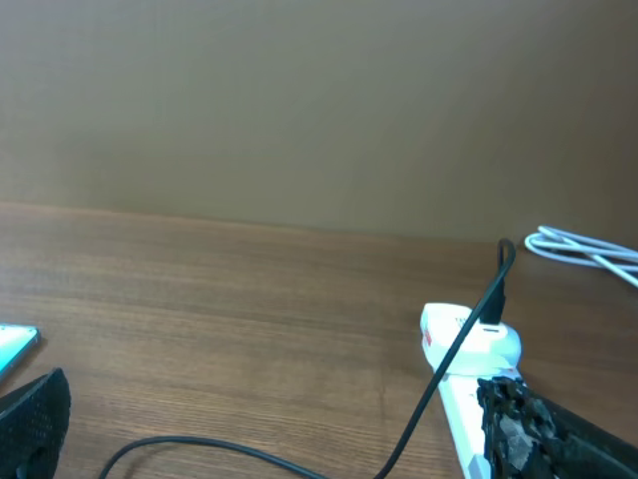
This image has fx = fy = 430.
**Question:** If I'm looking through this camera, how far away is pixel (553, 69)? A rough figure will do. Don't use digits.
**Answer:** Five hundred sixty-eight millimetres.

**Question:** depth from camera for pixel (81, 190)
A rough figure will do. Don't use digits.
**Answer:** Six hundred twenty-four millimetres.

**Question:** Would you say pixel (327, 208) sits under 1100 millimetres away from the camera? (Y/N)
**Answer:** Y.

**Question:** If you stretched a string from pixel (621, 272) straight to pixel (464, 363), how long would it be? A rough figure will do. Don't use digits.
**Answer:** Three hundred seventy-seven millimetres.

**Question:** I need the actual distance from pixel (521, 242) to pixel (81, 190), not the on-screen one. A rough figure will do. Don't use digits.
**Answer:** Six hundred sixty-eight millimetres.

**Question:** Give me the depth of pixel (621, 272). A rough figure will do. Don't use digits.
**Answer:** Five hundred ninety-six millimetres.

**Question:** Estimate the distance between the camera and pixel (634, 21). A rough figure will do. Don't use digits.
**Answer:** Five hundred forty-seven millimetres.

